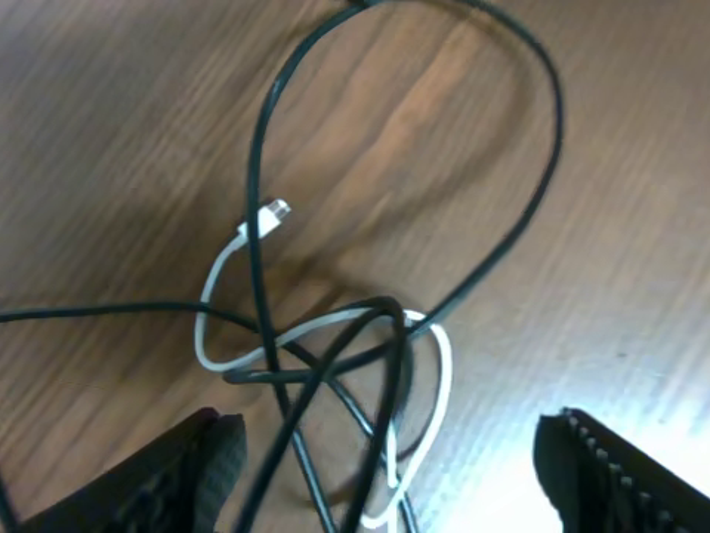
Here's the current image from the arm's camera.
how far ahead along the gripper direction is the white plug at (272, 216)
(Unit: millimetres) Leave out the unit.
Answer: 143
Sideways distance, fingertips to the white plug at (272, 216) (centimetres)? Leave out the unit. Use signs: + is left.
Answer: +5.5
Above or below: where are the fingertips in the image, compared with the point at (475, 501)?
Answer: above
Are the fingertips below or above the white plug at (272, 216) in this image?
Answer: below
